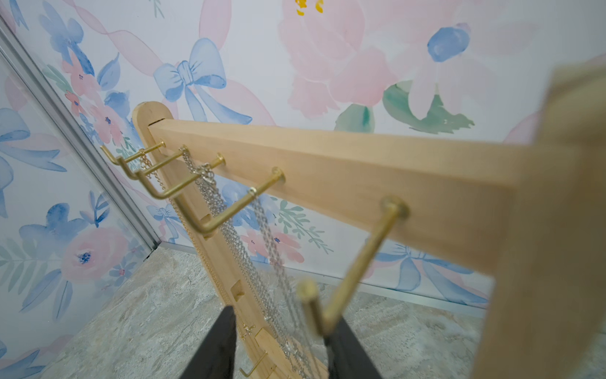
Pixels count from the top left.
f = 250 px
Query: distance camera the spot at pixel (142, 94)
(in inches) Number only.
Result: 15.7
Query: What depth would a depth sensor at the camera report for the spot at pixel (80, 142)? (in inches) Number only.
Result: 21.0
Query: Out of the spot at pixel (211, 75) and the spot at pixel (202, 257), which is closer in?
Result: spot at pixel (202, 257)
Query: Which of the spot at pixel (107, 237) and the spot at pixel (452, 326) is at the front, depth-wise?
Result: spot at pixel (452, 326)
Query: The spot at pixel (480, 73) from the spot at pixel (80, 142), distance? (in inches) Number only.
Result: 29.6
Query: What's the straight distance from the spot at pixel (211, 75) over to the spot at pixel (202, 257)? (in inches) Number only.
Result: 9.3
Query: What's the distance from my viewpoint to the spot at pixel (480, 73)? (in inches) Number only.
Result: 9.1
